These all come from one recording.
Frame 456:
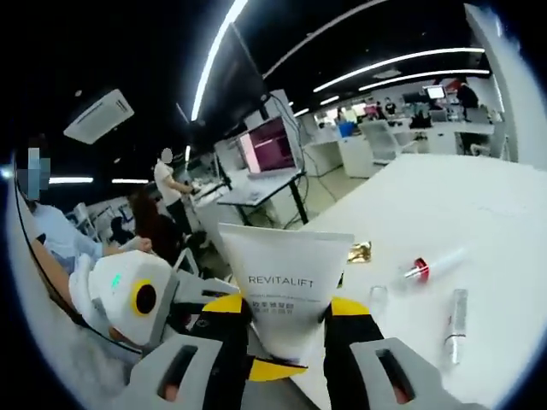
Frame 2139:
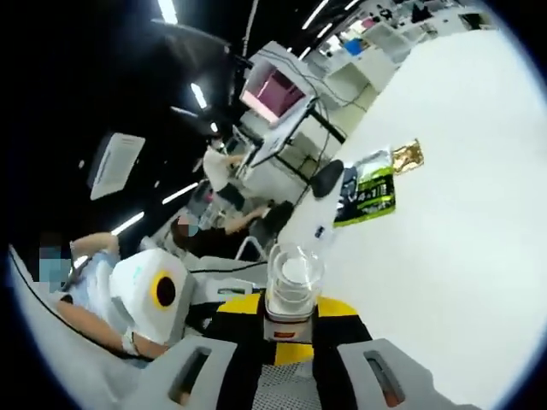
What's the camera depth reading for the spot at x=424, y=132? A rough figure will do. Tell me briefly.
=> 21 cm.
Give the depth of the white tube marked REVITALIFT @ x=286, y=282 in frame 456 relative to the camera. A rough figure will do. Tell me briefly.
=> It's about 8 cm away.
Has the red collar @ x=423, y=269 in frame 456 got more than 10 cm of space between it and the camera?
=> yes
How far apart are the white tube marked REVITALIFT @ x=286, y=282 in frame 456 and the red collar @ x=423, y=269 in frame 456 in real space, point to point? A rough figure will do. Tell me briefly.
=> That's roughly 27 cm.
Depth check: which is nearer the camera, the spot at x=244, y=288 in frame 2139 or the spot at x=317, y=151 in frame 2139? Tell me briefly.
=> The spot at x=244, y=288 in frame 2139 is nearer.
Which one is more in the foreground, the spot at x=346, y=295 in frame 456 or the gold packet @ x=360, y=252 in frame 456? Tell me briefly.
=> The nearer one is the spot at x=346, y=295 in frame 456.
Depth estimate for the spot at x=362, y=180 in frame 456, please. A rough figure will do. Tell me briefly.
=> About 270 cm.
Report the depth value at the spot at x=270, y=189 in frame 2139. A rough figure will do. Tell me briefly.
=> About 173 cm.
